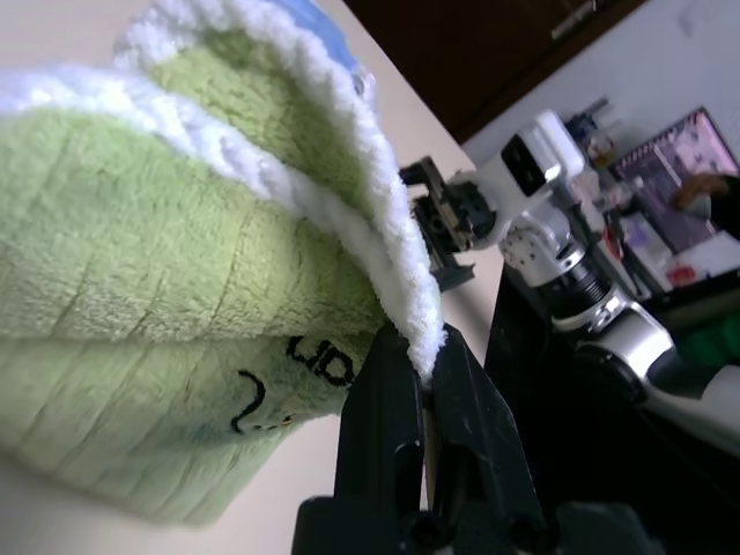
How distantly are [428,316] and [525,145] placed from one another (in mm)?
230

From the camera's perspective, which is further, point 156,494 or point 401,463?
point 156,494

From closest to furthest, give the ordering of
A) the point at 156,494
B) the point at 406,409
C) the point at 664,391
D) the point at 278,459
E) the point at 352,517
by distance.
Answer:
the point at 352,517 → the point at 406,409 → the point at 156,494 → the point at 278,459 → the point at 664,391

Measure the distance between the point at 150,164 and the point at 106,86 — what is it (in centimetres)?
1.7

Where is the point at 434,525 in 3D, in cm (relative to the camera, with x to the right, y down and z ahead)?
(0.9, 3.2, 6.0)

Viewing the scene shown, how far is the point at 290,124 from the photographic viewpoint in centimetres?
11.1

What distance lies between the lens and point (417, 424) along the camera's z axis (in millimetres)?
80

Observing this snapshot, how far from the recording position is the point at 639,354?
0.383 m

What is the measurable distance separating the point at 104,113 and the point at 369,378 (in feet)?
0.253

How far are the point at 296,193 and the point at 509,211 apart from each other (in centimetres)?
25.7

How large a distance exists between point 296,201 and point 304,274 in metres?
0.017

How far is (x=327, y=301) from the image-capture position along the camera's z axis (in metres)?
0.107

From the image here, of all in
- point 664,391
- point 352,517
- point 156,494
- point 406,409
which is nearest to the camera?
point 352,517

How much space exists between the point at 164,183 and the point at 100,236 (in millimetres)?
18

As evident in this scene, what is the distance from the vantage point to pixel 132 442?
0.488ft

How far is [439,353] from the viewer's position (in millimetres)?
99

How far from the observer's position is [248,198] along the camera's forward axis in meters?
0.111

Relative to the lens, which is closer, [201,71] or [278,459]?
[201,71]

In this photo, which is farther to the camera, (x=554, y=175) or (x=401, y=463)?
(x=554, y=175)

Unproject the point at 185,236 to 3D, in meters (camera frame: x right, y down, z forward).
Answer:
(-0.042, -0.011, 0.103)

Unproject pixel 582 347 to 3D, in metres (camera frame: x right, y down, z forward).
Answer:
(0.193, 0.058, 0.412)

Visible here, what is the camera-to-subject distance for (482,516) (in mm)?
61

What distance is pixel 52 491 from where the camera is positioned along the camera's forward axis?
7.17 inches
